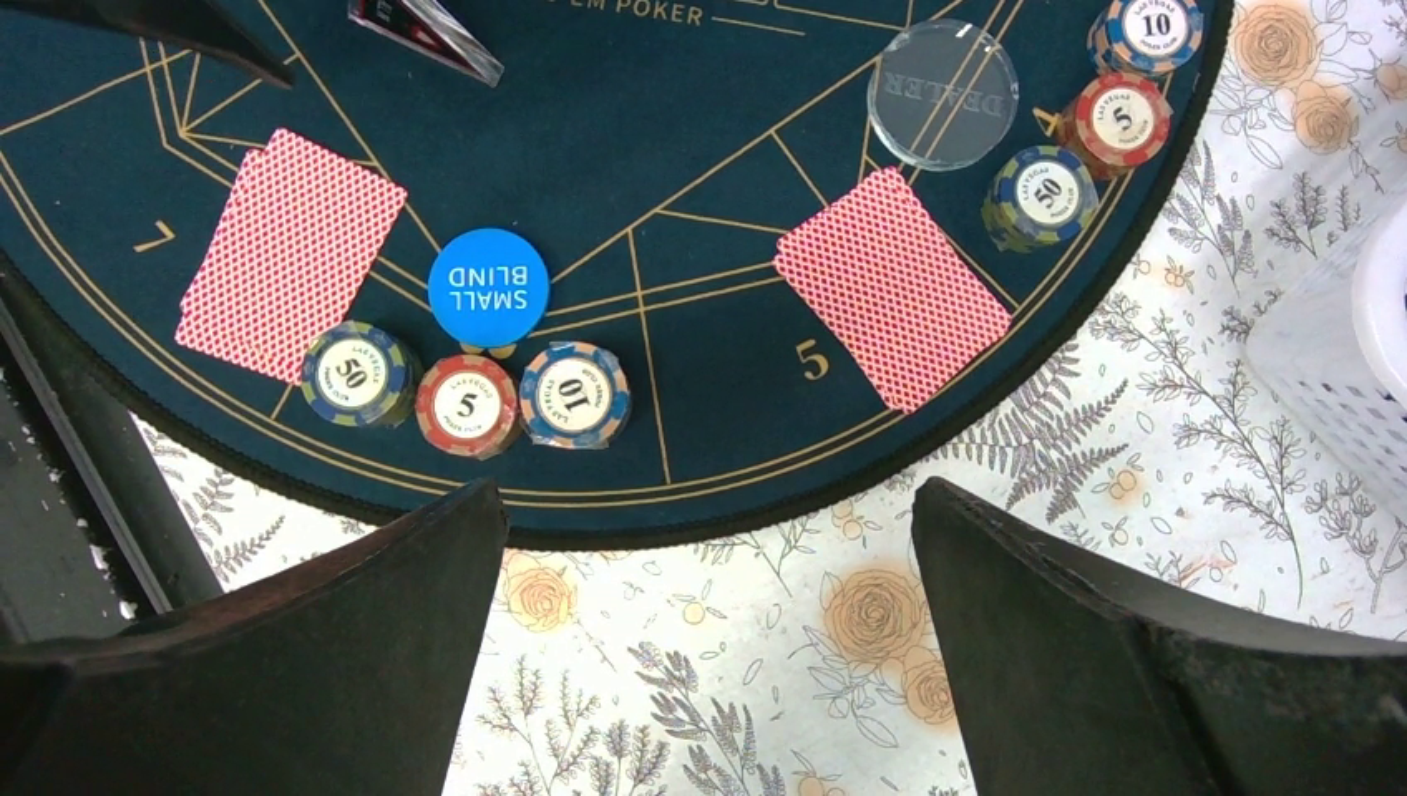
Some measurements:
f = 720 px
> If a tool sweeps the blue SMALL BLIND disc rightward in the camera image, does the blue SMALL BLIND disc get closer to the red-backed card located at (871, 266)?
a: yes
b: no
a
> Working right-to-left across the frame, which of the red-backed card located at (871, 266) and the blue SMALL BLIND disc gets handled last, the blue SMALL BLIND disc or the red-backed card located at (871, 266)?
a: the red-backed card
b: the blue SMALL BLIND disc
b
